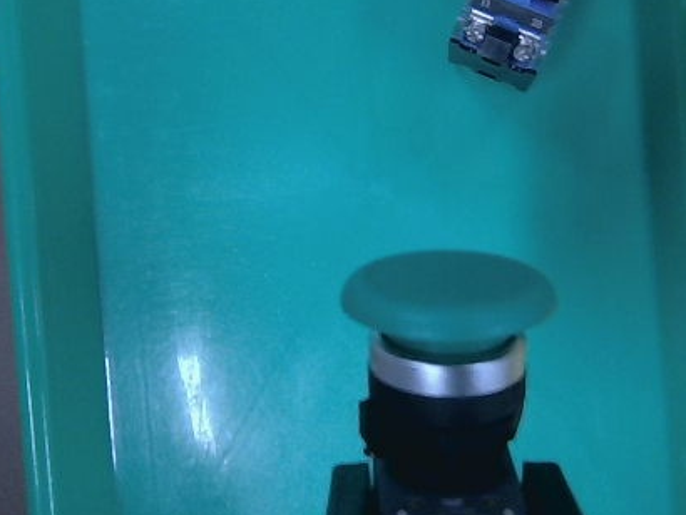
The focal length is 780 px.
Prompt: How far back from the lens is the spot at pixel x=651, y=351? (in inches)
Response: 10.3 inches

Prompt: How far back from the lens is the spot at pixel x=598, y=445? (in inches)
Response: 10.4 inches

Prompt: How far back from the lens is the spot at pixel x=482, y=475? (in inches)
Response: 5.5 inches

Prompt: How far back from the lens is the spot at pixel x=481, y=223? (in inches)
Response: 10.6 inches

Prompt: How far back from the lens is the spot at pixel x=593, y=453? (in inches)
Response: 10.5 inches

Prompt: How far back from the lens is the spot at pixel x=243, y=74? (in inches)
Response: 10.9 inches

